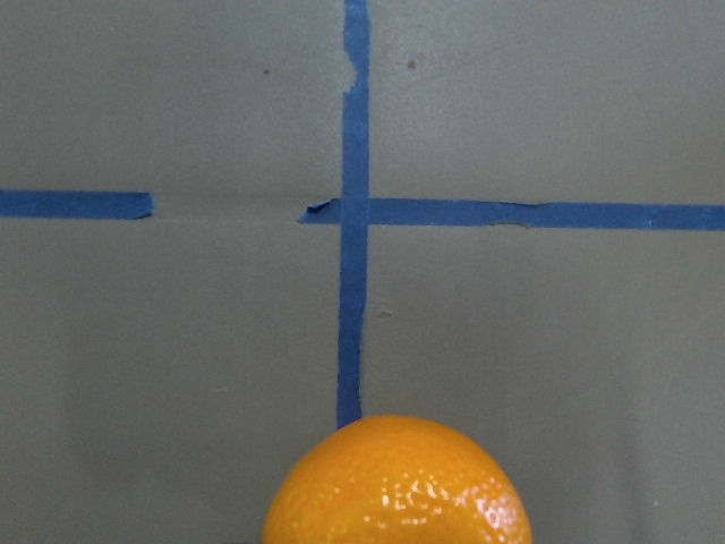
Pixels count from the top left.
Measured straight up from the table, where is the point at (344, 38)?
About 0.0 cm
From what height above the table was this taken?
About 19.0 cm
